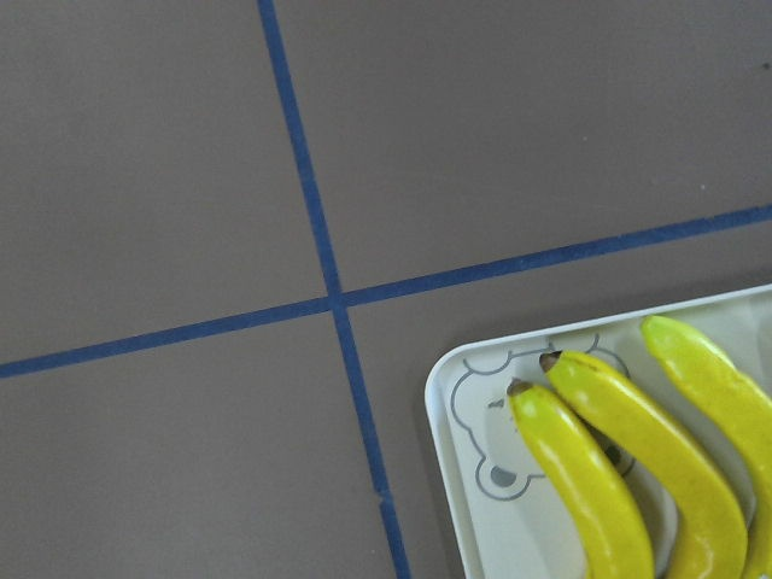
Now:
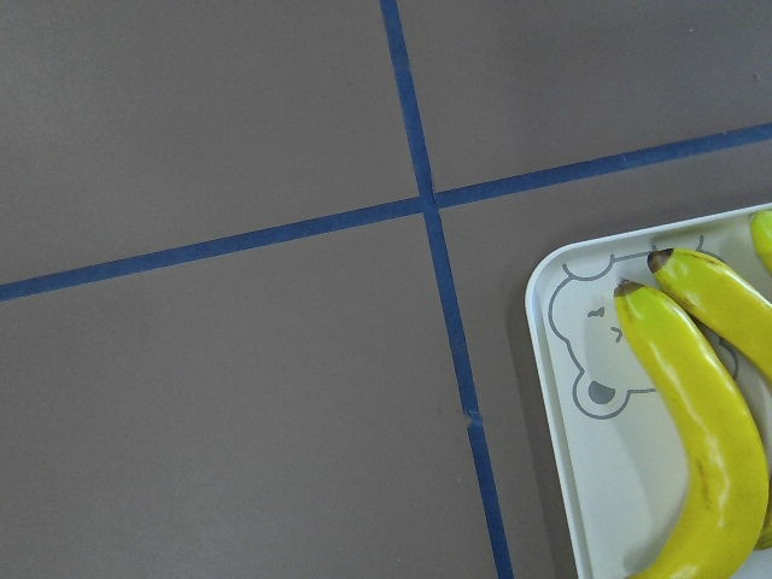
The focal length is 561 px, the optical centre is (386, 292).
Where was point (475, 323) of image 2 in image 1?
[384, 413]
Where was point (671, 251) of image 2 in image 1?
[559, 354]
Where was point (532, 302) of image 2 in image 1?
[432, 397]
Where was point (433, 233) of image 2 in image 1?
[343, 330]
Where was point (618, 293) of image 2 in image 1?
[509, 393]
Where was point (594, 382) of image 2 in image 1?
[495, 468]
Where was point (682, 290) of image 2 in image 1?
[569, 391]
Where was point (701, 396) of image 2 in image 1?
[585, 492]
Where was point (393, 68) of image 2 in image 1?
[301, 178]
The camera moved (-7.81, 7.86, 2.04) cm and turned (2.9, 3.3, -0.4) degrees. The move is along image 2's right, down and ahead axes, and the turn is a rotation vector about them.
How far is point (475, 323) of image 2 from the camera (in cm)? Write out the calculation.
In image 1: (384, 413)
Lens distortion: small
Corrected for the turn = (384, 413) rotated by (-2.9, -3.3, 0.4) degrees = (350, 443)
Disparity in x = 350 - 475 = -125 px
Pixels from centre = 350 - 386 = -36 px
Depth = (focal length * move right - pixels from centre * move ahead) / disparity = (561 * (-7.81) - (-36) * 2.04) / (-125) = (-4381.41 - (-73.44)) / (-125) = -4307.97 / (-125) = 34.5 cm
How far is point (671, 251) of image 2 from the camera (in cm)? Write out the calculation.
In image 1: (559, 354)
Lens distortion: small
Corrected for the turn = (559, 354) rotated by (-2.9, -3.3, 0.4) degrees = (525, 383)
Disparity in x = 525 - 671 = -146 px
Pixels from centre = 525 - 386 = 139 px
Depth = (focal length * move right - pixels from centre * move ahead) / disparity = (561 * (-7.81) - 139 * 2.04) / (-146) = (-4381.41 - 283.56) / (-146) = -4664.97 / (-146) = 32.0 cm
